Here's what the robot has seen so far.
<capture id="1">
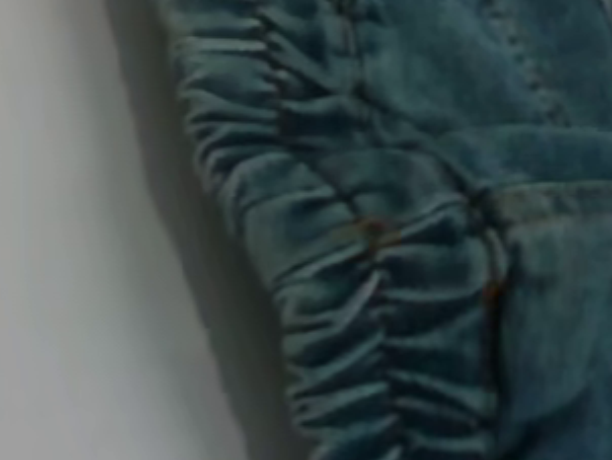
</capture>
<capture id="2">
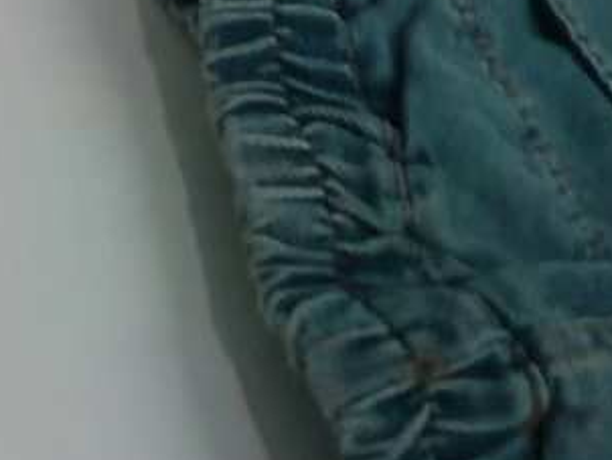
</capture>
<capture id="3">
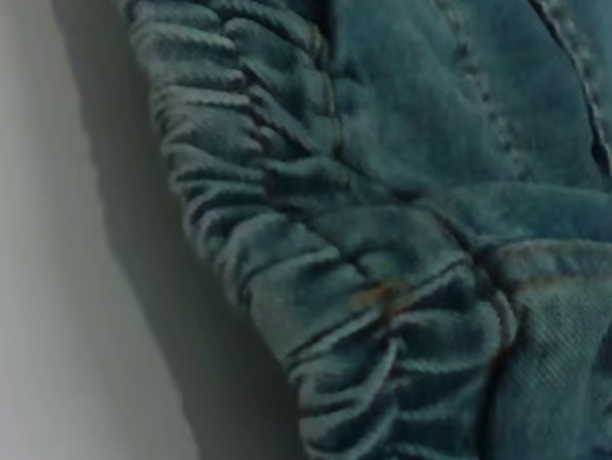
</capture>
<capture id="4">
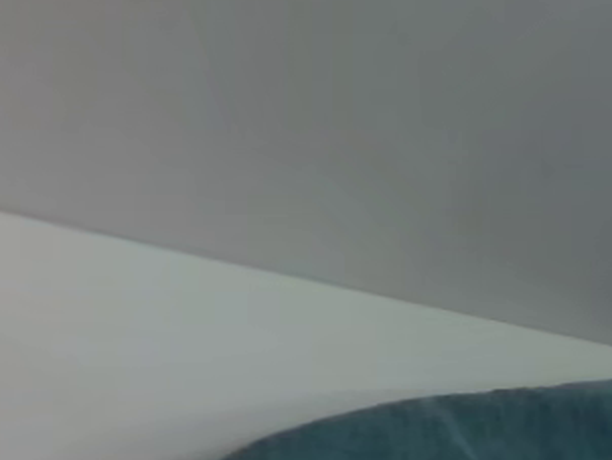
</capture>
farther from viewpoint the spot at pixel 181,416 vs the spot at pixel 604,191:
the spot at pixel 604,191
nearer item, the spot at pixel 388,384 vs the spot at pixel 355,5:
the spot at pixel 355,5
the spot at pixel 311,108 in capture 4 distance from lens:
362 millimetres
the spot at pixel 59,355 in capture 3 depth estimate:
200 millimetres
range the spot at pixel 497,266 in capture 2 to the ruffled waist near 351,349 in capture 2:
66 millimetres
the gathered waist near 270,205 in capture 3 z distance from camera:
214 millimetres
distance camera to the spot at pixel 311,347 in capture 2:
240 millimetres
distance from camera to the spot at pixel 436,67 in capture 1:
278 millimetres
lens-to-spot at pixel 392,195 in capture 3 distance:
238 millimetres
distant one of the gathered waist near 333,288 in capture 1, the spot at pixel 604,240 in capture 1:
the spot at pixel 604,240 in capture 1
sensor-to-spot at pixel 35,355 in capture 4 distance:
322 millimetres
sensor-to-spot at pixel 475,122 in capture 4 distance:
388 millimetres
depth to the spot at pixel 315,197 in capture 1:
224 millimetres
